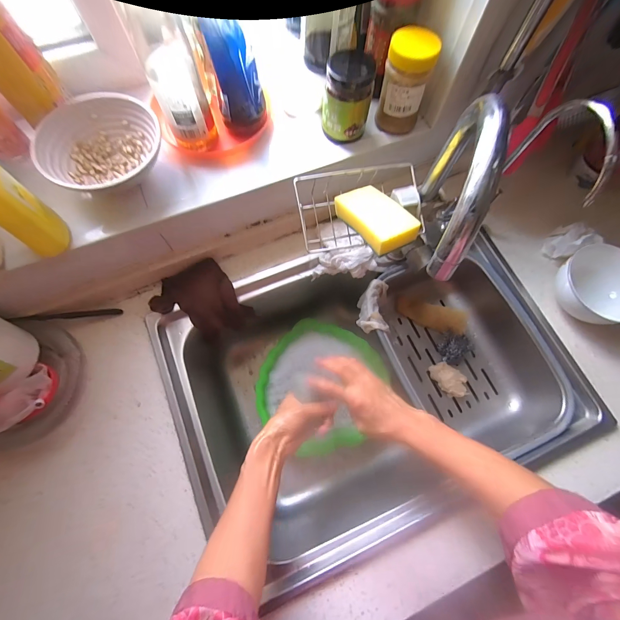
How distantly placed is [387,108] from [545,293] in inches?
16.14

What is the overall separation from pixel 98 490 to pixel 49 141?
18.97 inches

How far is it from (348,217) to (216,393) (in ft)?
1.288

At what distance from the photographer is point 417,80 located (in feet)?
1.406

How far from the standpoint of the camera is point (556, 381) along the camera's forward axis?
50.4 cm

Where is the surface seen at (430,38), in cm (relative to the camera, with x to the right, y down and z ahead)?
(15.4, -35.0, 40.2)

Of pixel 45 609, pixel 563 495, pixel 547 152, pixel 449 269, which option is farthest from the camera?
pixel 547 152

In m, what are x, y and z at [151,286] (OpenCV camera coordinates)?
(-0.267, -0.039, 0.520)

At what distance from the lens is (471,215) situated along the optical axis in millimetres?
240

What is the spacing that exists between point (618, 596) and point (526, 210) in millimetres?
651

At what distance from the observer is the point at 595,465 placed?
46.2 centimetres

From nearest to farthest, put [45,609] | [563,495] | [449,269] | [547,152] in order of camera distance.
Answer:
[449,269] < [563,495] < [45,609] < [547,152]

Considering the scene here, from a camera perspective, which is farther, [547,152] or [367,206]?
[547,152]

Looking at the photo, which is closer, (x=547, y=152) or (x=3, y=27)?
(x=3, y=27)

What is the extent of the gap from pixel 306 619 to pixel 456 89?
2.445 feet

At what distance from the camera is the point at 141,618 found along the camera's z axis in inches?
15.41

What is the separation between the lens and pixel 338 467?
64.7 centimetres

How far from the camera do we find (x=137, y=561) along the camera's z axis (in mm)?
410

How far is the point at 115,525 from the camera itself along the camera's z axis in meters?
0.424

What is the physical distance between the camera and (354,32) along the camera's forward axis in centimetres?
41.5

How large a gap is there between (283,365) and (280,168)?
0.385 m

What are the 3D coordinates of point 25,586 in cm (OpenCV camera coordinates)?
(-37.0, 36.0, 40.0)
